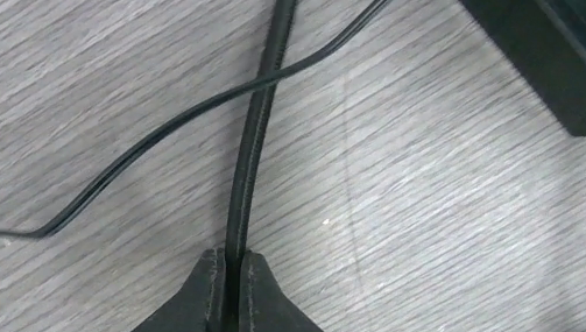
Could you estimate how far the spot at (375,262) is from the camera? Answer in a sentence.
The depth of the spot at (375,262) is 15.3 cm.
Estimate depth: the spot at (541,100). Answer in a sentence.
In this image, the depth of the spot at (541,100) is roughly 15.5 cm.
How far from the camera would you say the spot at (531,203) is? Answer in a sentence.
From where the picture was taken, the spot at (531,203) is about 15.7 cm away.
